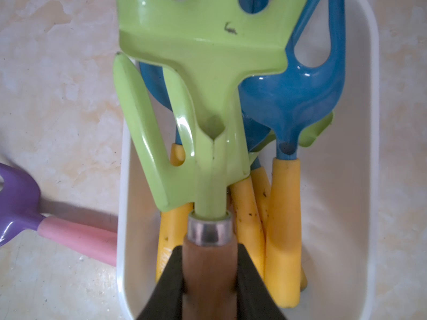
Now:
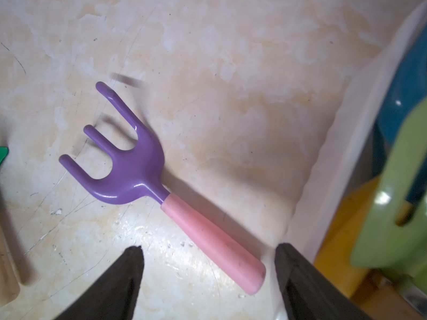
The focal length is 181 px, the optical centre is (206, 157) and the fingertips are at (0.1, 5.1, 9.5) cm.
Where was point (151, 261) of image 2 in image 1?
[58, 289]
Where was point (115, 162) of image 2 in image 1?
out of view
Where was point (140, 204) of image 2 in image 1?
[30, 241]
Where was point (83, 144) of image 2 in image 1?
out of view
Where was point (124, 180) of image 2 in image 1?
out of view
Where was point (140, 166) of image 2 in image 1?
[9, 206]
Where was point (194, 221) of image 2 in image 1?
[71, 233]
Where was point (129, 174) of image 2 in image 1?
out of view
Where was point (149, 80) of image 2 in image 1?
[3, 123]
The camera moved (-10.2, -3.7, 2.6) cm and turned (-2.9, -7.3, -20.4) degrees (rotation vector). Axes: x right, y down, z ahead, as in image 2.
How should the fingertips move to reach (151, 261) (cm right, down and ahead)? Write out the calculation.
In image 1: (58, 289)
Lens distortion: small
Corrected for the turn = (58, 289) rotated by (2.9, 7.3, 20.4) degrees = (66, 216)
Parallax in x = 66 - 151 = -85 px
Pixels from centre = 66 - 206 = -140 px
Depth = (focal length * move right - pixels from centre * move ahead) / parallax = (181 * (-10.2) - (-140) * 2.6) / (-85) = (-1846.2 - (-364)) / (-85) = -1482.2 / (-85) = 17.4 cm
Right of the camera ≈ -5.3 cm
Down from the camera ≈ 9.3 cm
Offset = (right, down, depth) - fingertips = (-5.3, 9.3, 17.4) - (0.1, 5.1, 9.5) = (-5.4, 4.2, 7.9) cm
Would closing now pinch that exact spot? no
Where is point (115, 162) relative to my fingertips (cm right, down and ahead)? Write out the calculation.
In image 1: out of view, so can't triangulate
Depth by eye ≈ 15.9 cm
Right of the camera = (x - centre x) * depth / focal length = (115 - 206) * 15.9 / 181 = -8.0 cm
Down from the camera = (y - centre y) * depth / focal length = (162 - 157) * 15.9 / 181 = 0.4 cm
Offset = (right, down, depth) - fingertips = (-8.0, 0.4, 15.9) - (0.1, 5.1, 9.5) = (-8.1, -4.7, 6.4) cm
Would closing now pinch that exact spot? no
